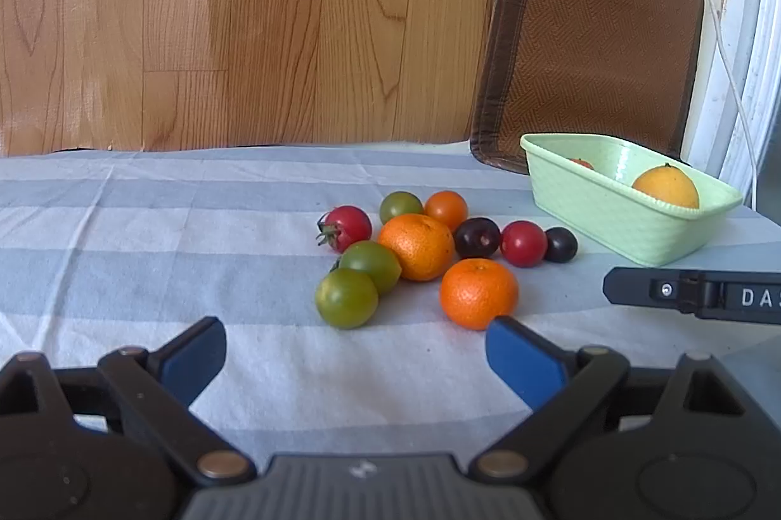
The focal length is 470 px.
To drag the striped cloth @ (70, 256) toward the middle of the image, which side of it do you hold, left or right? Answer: Right
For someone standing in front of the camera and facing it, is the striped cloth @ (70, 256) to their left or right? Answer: Right
